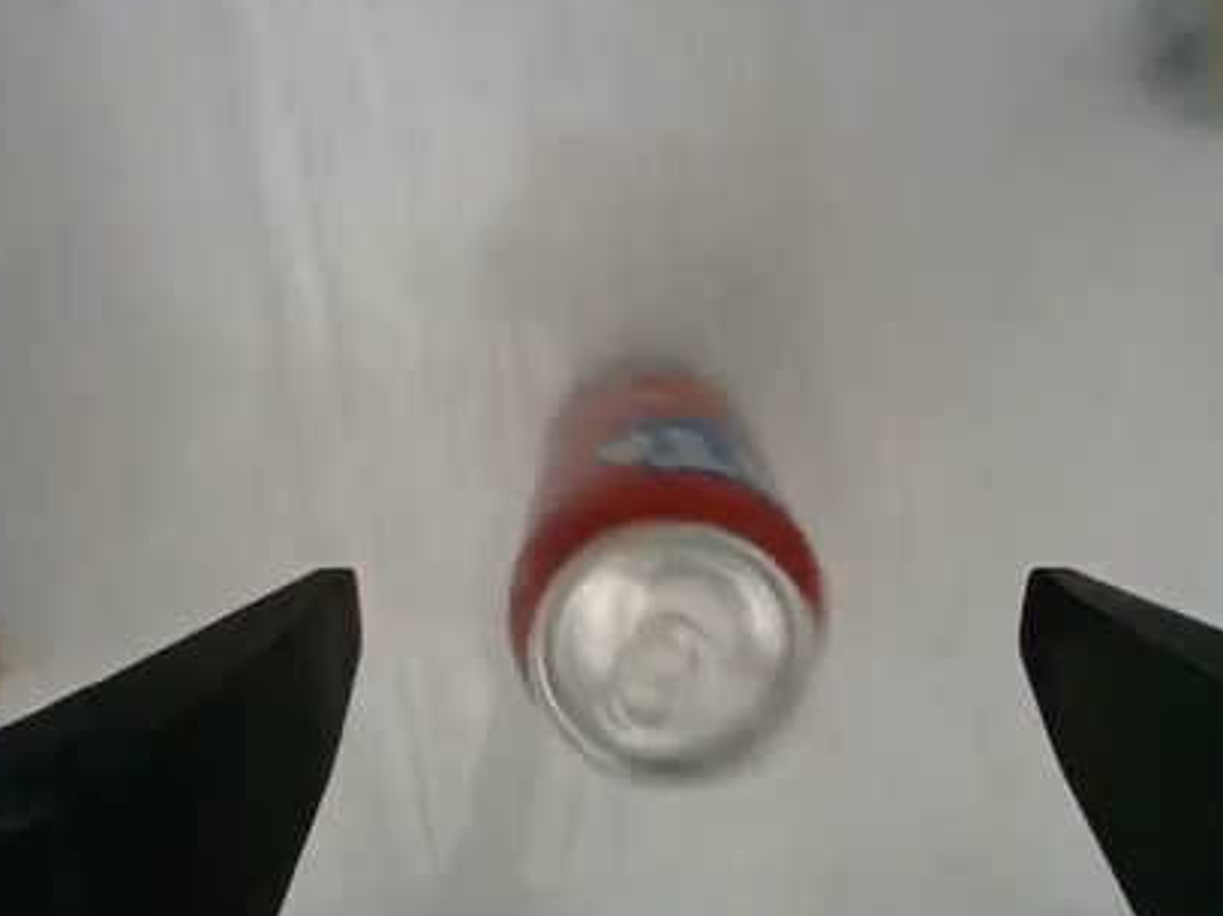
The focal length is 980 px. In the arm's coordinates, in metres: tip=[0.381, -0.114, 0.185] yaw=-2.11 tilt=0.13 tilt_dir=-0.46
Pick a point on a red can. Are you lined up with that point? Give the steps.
Red can: pixel (665, 593)
Where the gripper would land: (647, 434)
Gap right in the image ≈ 0.002 m
Gap up in the image ≈ -0.023 m
Image right, in the arm's axes = (cos(yaw), sin(yaw)) = (cos(-2.11), sin(-2.11)) = (-0.513, -0.858)
Image up, in the arm's axes = (-sin(yaw), cos(yaw)) = (0.858, -0.513)
Move = gap right × image right + gap up × image up = 0.002 × (-0.513, -0.858) + (-0.023) × (0.858, -0.513) = (-0.021, 0.010) m
Goal = tip + move = (0.381, -0.114) + (-0.021, 0.010) = (0.360, -0.104) m
Length of the move = √((-0.021)² + 0.010²) = 0.023 m
Lined up (within 0.02 m)? 0.023 ≥ 0.02, so no
